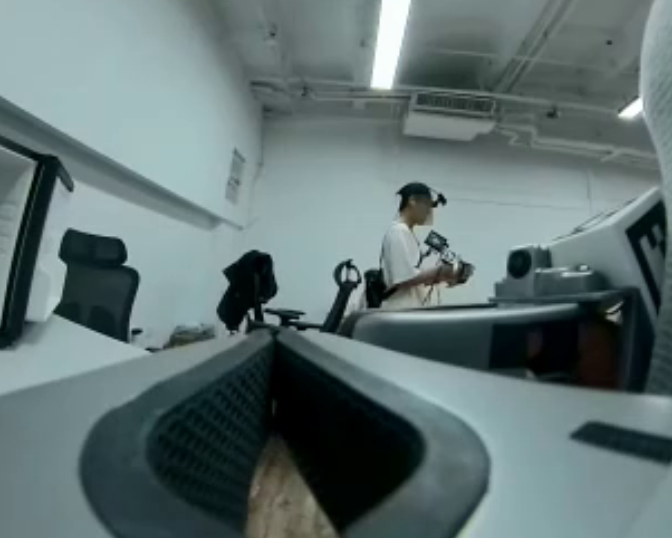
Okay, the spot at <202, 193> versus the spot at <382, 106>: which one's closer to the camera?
spot at <202, 193>
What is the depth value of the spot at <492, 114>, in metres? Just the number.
3.34
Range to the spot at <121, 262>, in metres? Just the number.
1.55
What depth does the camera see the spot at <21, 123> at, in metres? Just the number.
1.00
